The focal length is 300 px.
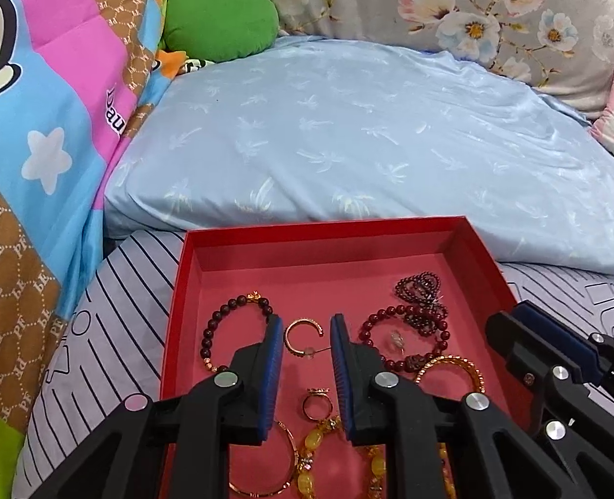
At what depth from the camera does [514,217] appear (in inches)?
10.64

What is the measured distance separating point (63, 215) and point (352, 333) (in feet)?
0.927

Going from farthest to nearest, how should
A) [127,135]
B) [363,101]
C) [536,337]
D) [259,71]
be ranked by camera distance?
[259,71], [363,101], [127,135], [536,337]

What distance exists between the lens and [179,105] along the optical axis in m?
0.414

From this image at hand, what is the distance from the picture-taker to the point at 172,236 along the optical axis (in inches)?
11.04

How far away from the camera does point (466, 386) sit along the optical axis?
0.185m

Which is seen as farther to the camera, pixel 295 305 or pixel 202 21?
pixel 202 21

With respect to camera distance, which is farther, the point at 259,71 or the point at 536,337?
the point at 259,71

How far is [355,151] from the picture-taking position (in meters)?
0.329

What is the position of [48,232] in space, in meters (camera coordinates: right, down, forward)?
(-0.233, -0.014, 0.195)

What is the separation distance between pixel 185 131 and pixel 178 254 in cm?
18.2

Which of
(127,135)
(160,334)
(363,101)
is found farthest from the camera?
(363,101)

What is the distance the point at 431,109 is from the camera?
17.64 inches

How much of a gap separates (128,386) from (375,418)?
19.4 centimetres

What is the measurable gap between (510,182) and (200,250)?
372 millimetres

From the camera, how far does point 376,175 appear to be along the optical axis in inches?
11.77

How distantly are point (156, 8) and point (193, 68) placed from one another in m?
0.202

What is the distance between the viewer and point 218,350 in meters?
0.204

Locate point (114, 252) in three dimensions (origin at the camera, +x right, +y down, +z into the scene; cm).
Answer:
(-20.4, 0.4, 27.1)

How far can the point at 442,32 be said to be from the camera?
69.1cm

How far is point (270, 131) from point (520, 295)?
1.109 feet

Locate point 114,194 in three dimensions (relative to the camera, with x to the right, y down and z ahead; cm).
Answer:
(-20.8, -5.8, 27.2)

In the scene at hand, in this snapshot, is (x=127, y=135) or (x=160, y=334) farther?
(x=127, y=135)
